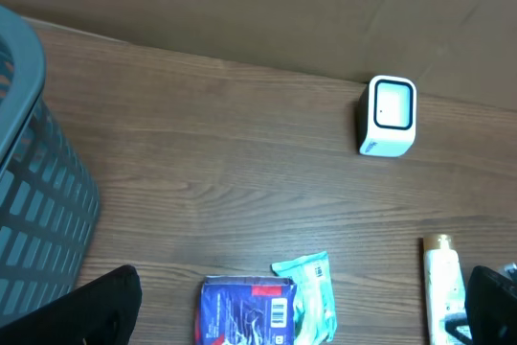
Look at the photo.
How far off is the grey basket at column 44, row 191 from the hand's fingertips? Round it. About 30cm.
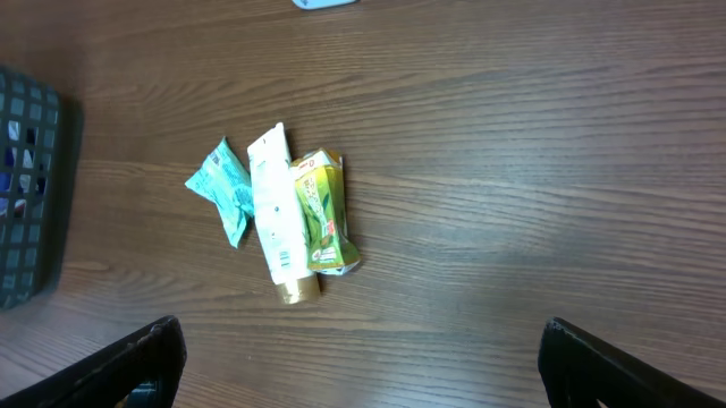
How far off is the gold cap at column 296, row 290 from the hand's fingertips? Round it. About 32cm.
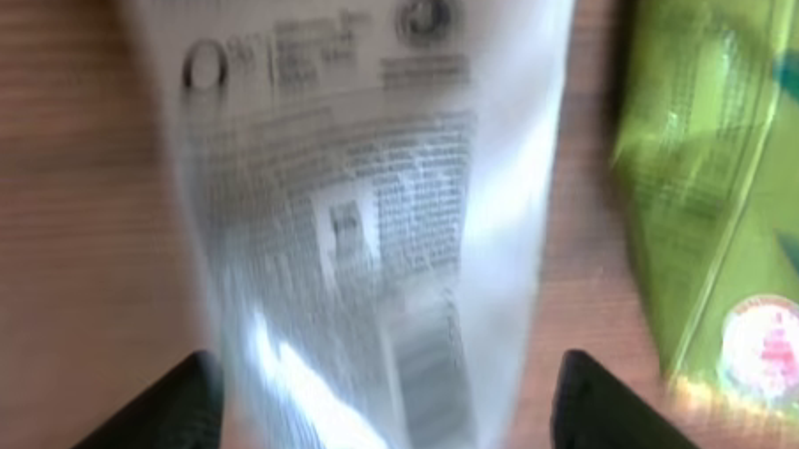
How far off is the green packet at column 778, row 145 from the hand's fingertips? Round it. About 7cm.
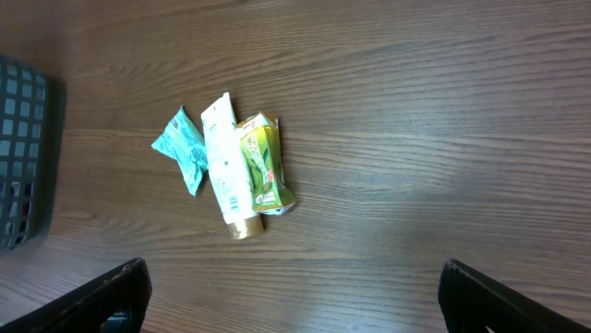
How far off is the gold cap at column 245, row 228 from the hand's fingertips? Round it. About 32cm.
